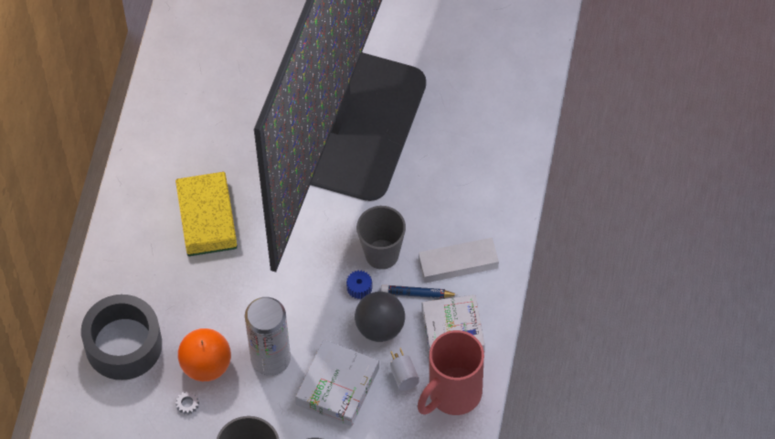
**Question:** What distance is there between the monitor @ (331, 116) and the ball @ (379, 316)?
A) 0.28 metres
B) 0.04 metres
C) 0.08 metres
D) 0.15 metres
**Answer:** A

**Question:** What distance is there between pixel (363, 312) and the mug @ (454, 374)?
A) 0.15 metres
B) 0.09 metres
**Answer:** A

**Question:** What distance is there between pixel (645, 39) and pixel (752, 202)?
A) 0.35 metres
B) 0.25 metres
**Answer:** A

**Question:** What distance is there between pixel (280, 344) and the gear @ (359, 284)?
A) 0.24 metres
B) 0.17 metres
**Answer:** B

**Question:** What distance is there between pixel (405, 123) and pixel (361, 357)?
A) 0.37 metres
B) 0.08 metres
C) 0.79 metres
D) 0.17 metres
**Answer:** A

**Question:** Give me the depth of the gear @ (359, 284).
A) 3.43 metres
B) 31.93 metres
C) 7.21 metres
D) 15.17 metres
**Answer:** A

